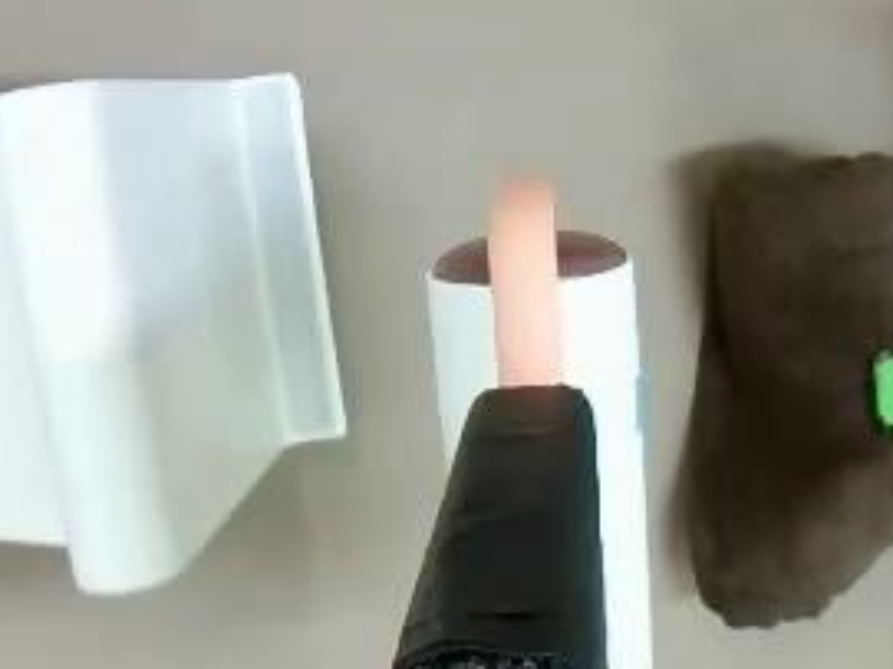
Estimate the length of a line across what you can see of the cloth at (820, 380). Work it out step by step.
True span ≈ 17.0 cm
Edge pixels: (816, 613), (825, 155)
Apparent span = √((825 − 816)² + (613 − 155)²) = 458 px
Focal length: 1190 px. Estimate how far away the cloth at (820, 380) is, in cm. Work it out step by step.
Depth = focal length × true span ÷ apparent span = 1190 × 17.0 ÷ 458 = 44.2 cm
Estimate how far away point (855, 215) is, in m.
0.386
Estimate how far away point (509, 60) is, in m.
0.370
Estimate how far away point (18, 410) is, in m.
0.263
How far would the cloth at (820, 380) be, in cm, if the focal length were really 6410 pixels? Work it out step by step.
Depth = focal length × true span ÷ apparent span = 6410 × 17.0 ÷ 458 = 237.9 cm
